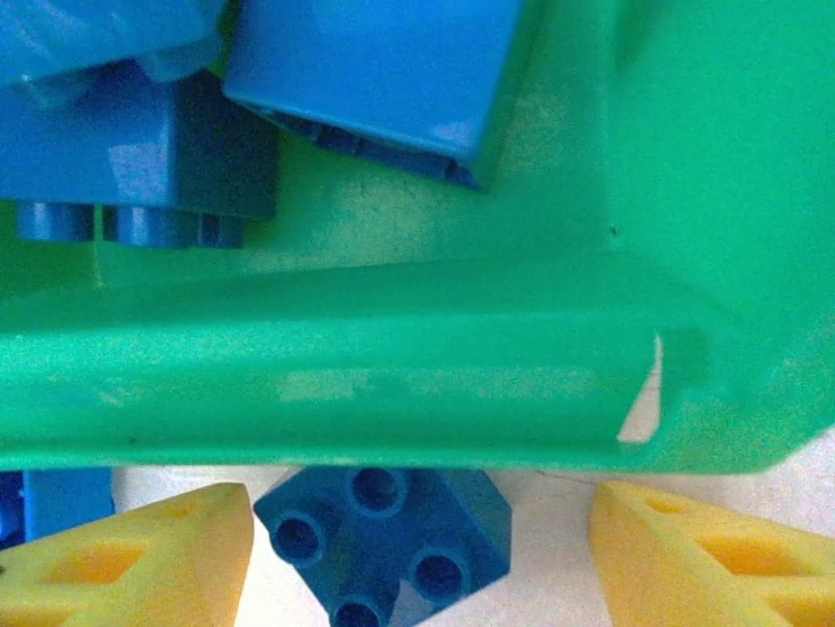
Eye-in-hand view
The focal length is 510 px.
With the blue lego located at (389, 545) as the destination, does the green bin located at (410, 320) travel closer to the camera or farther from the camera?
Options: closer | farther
farther
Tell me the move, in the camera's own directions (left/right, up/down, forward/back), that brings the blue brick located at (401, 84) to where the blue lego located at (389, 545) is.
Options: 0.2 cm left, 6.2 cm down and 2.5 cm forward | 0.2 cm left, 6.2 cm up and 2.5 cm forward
0.2 cm left, 6.2 cm down and 2.5 cm forward
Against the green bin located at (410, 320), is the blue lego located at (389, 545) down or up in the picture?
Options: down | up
down
